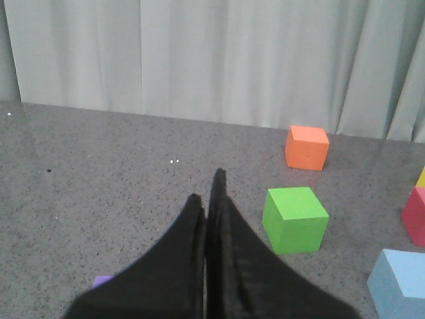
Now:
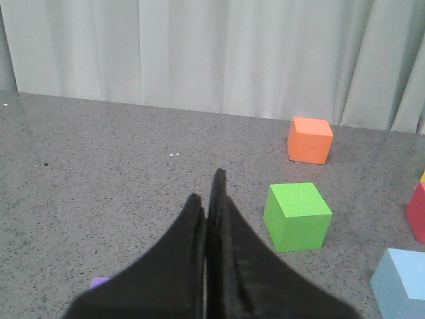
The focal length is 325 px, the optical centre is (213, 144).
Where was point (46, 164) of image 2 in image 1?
[48, 170]
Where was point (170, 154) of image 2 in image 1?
[171, 161]
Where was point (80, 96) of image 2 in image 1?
[82, 106]
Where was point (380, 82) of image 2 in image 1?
[374, 91]
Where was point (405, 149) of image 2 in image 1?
[400, 157]
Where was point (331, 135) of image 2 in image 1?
[327, 142]
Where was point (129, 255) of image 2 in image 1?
[130, 257]
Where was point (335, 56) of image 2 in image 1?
[330, 66]
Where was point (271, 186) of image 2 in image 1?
[269, 190]
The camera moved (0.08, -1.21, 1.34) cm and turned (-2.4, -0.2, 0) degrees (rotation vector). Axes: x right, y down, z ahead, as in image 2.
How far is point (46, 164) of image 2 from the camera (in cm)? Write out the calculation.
In image 1: (48, 170)
Lens distortion: small
With the camera's turn undone = (48, 170) rotated by (2.4, 0.2, 0) degrees = (50, 156)
Parallax in y = 156 - 164 = -8 px, too small to triangulate
Depth by eye ~ 53.5 cm
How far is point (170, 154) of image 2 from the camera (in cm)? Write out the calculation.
In image 1: (171, 161)
Lens distortion: small
With the camera's turn undone = (171, 161) rotated by (2.4, 0.2, 0) degrees = (172, 147)
Parallax in y = 147 - 154 = -7 px, too small to triangulate
Depth by eye ~ 58.3 cm
